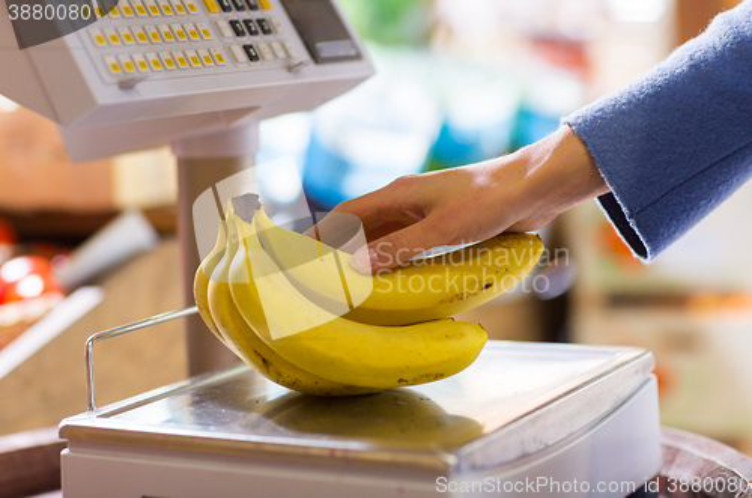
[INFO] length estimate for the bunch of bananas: 21.0 centimetres
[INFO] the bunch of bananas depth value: 72.4 centimetres
